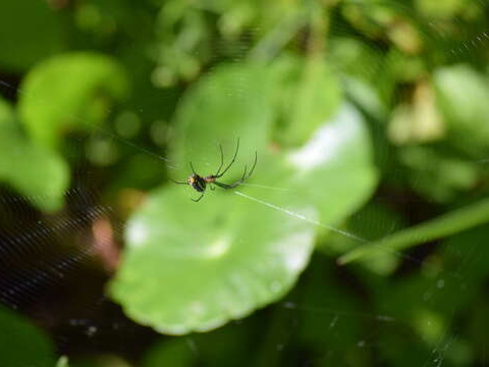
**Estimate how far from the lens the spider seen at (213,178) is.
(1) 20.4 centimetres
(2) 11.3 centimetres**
(1) 20.4 centimetres

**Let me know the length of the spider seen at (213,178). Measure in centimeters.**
1.9 centimetres

